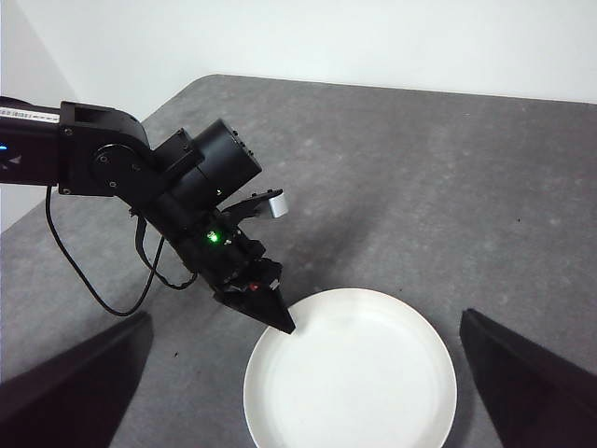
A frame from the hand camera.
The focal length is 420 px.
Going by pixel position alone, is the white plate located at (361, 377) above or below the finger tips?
The white plate located at (361, 377) appears below the finger tips in the shot.

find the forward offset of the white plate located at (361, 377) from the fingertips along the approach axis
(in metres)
The white plate located at (361, 377) is 0.247 metres ahead.

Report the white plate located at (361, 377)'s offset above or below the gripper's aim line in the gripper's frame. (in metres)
The up/down offset of the white plate located at (361, 377) from the tool axis, in the gripper frame, is 0.237 metres down.

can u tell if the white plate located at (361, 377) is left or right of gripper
right

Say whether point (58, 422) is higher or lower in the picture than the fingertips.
In the picture, point (58, 422) appears lower than the fingertips.

